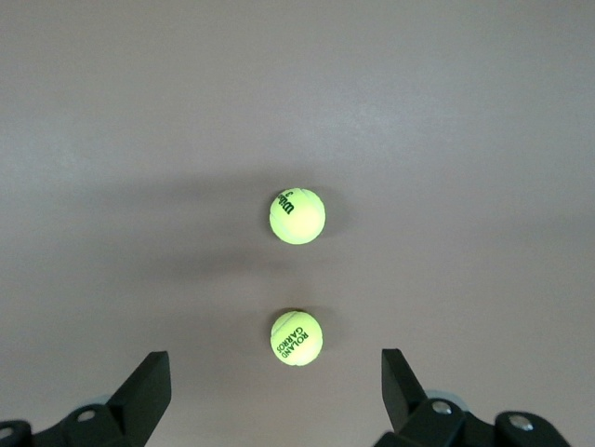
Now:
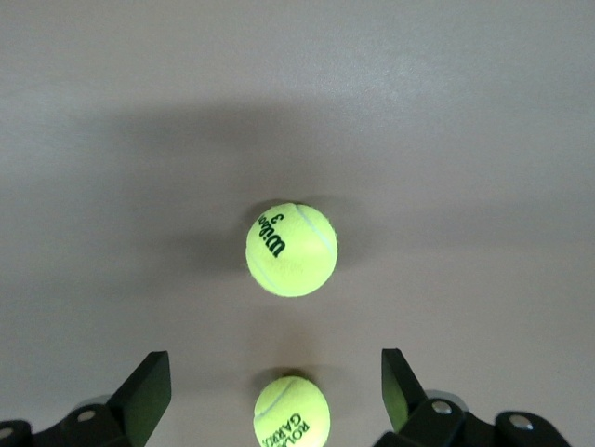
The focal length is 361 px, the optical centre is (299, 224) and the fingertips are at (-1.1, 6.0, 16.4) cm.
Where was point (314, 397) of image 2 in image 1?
[311, 320]
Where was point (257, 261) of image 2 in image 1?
[277, 217]
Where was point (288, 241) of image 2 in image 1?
[295, 205]
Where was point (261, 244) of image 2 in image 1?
[280, 208]
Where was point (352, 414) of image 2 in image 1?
[340, 344]
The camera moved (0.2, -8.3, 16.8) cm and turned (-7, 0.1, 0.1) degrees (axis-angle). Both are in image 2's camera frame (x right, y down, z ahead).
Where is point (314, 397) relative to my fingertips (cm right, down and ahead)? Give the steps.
Same point in image 1: (311, 320)
Lens distortion: small
Corrected for the turn = (311, 320) rotated by (7, -0.1, -0.1) degrees = (310, 274)
Parallax in y = 274 - 397 = -123 px
Pixels from centre = 274 - 224 = 50 px
Depth = (focal length * move down - pixels from centre * move ahead) / parallax = (361 * (-8.3) - 50 * 16.8) / (-123) = (-2996.3 - 840) / (-123) = -3836.3 / (-123) = 31.2 cm
Right of the camera = (x - centre x) * depth / focal length = (314 - 299) * 31.2 / 361 = 1.3 cm
Down from the camera = (y - centre y) * depth / focal length = (397 - 224) * 31.2 / 361 = 15.0 cm
Offset = (right, down, depth) - fingertips = (1.3, 15.0, 31.2) - (-1.1, 6.0, 16.4) = (2.4, 9.0, 14.8) cm
Would closing now pinch that exact spot? no
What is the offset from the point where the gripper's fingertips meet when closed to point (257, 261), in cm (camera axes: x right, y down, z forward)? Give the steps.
Same point in image 1: (277, 217)
Lens distortion: small
Corrected for the turn = (277, 217) rotated by (7, -0.1, -0.1) degrees = (276, 173)
Parallax in y = 173 - 261 = -88 px
Pixels from centre = 173 - 224 = -51 px
Depth = (focal length * move down - pixels from centre * move ahead) / parallax = (361 * (-8.3) - (-51) * 16.8) / (-88) = (-2996.3 - (-856.8)) / (-88) = -2139.5 / (-88) = 24.3 cm
Right of the camera = (x - centre x) * depth / focal length = (257 - 299) * 24.3 / 361 = -2.8 cm
Down from the camera = (y - centre y) * depth / focal length = (261 - 224) * 24.3 / 361 = 2.5 cm
Offset = (right, down, depth) - fingertips = (-2.8, 2.5, 24.3) - (-1.1, 6.0, 16.4) = (-1.7, -3.5, 7.9) cm
Would closing now pinch that exact spot? no
